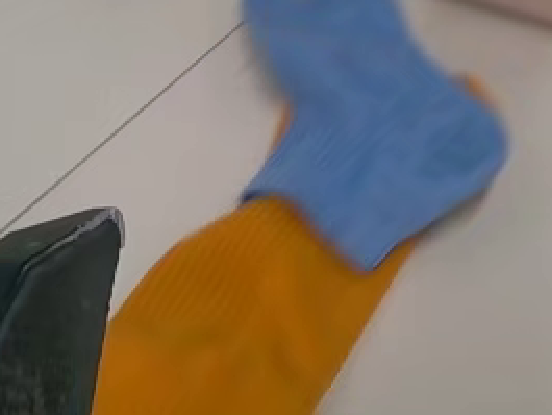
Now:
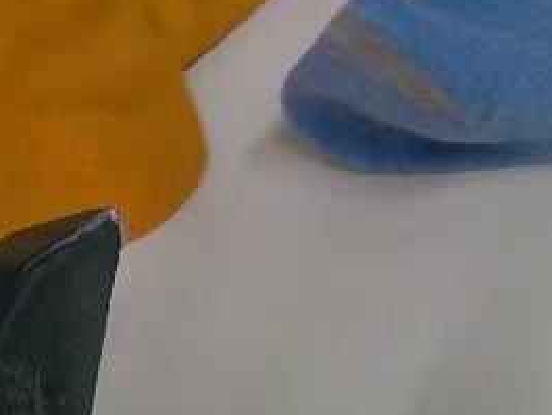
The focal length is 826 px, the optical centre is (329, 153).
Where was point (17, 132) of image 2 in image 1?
out of view
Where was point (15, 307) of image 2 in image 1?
on the gripper
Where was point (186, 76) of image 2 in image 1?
out of view
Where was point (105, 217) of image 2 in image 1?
on the gripper
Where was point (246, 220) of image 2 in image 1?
out of view
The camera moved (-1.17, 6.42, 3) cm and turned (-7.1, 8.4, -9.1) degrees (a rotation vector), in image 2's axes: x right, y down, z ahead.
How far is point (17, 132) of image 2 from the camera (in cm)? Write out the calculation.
Same point in image 1: out of view, so can't triangulate
Estimated depth: about 18.8 cm
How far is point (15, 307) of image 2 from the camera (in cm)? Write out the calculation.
Same point in image 1: it moves with the camera, so can't triangulate
Estimated depth: about 7.0 cm
